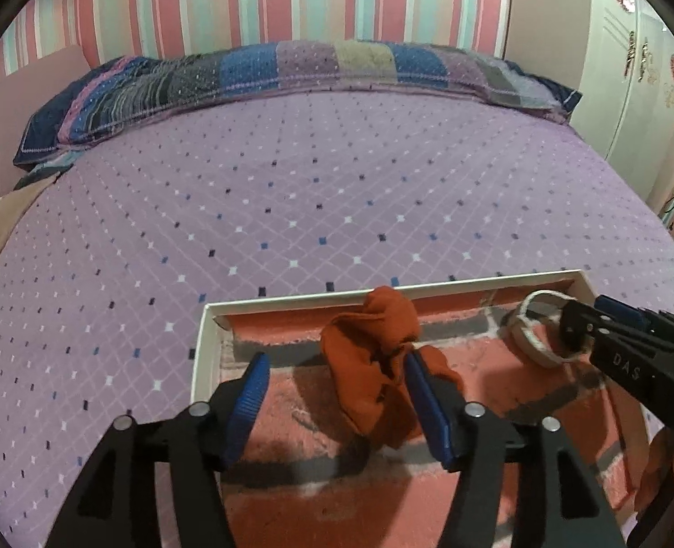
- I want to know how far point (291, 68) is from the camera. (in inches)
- It's roughly 22.9 inches from the lens.
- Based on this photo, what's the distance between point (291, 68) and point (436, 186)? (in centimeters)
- I get 56.8 centimeters.
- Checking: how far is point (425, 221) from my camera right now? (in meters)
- Roughly 0.266 meters from the viewpoint.
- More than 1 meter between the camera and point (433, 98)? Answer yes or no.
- No.
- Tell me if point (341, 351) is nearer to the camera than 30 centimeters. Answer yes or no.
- Yes.
